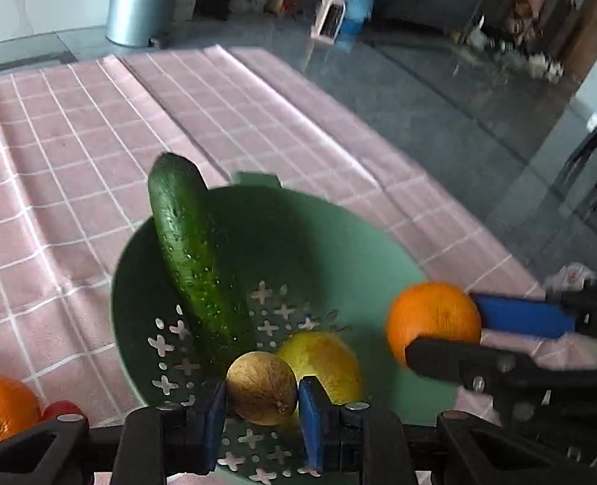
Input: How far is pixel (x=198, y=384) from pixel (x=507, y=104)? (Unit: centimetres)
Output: 292.9 centimetres
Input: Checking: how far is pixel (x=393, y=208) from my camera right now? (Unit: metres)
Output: 0.476 metres
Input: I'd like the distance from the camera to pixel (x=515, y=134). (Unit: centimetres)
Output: 222.3 centimetres
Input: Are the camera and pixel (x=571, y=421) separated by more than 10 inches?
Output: no
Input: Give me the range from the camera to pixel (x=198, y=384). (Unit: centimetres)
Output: 27.0 centimetres
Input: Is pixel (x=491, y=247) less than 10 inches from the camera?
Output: no
